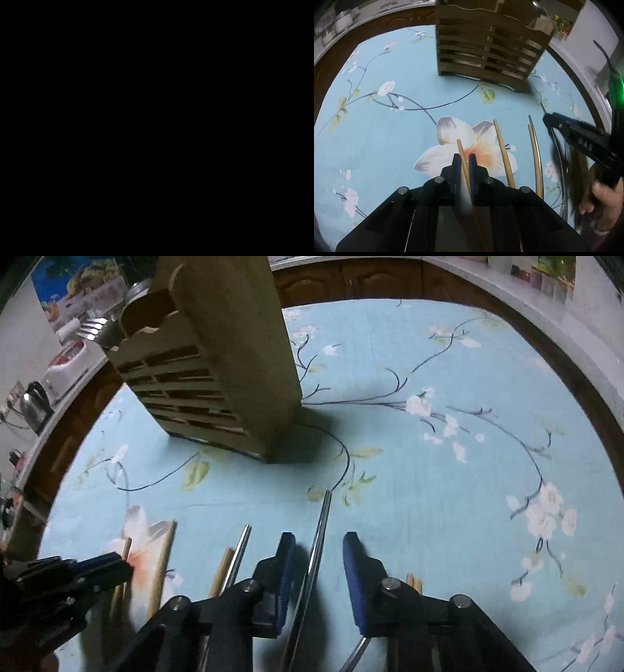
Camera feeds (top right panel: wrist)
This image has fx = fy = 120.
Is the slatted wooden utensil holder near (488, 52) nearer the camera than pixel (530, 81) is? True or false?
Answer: True.
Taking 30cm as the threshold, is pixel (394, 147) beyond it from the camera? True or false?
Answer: False.
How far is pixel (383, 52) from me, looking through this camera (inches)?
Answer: Roughly 8.0in.
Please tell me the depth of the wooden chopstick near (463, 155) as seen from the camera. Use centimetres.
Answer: Roughly 12.8cm.
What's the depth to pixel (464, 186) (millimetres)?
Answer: Roughly 114mm.
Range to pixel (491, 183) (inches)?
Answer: Roughly 2.8in.
